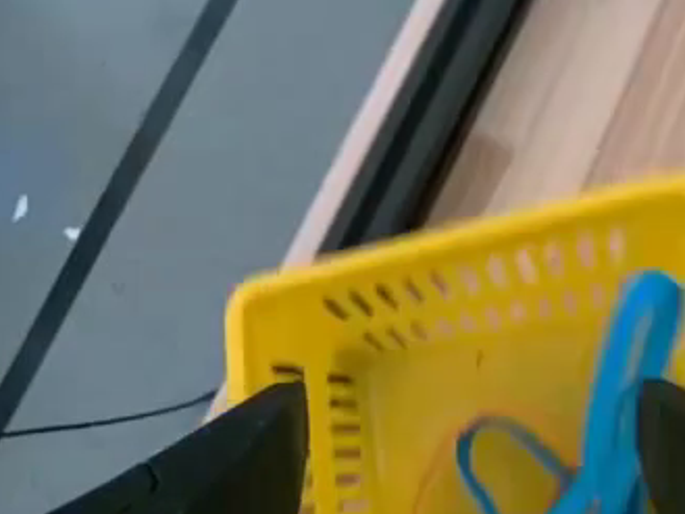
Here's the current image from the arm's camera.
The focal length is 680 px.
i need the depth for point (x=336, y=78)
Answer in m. roughly 1.29 m
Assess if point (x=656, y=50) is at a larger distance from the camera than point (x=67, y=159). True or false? false
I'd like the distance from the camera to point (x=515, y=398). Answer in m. roughly 0.18 m
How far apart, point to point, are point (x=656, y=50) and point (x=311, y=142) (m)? roughly 1.09 m
